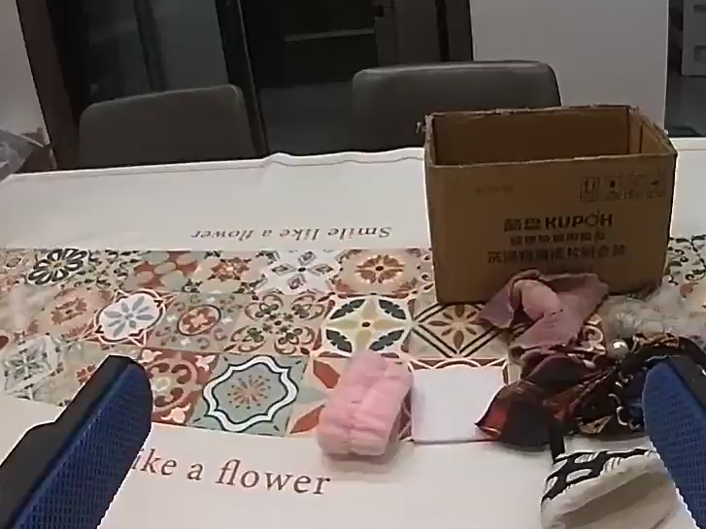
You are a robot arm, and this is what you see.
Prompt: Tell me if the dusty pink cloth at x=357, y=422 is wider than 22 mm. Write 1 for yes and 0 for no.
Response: 1

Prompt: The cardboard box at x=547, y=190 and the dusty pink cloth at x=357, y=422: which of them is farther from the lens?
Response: cardboard box

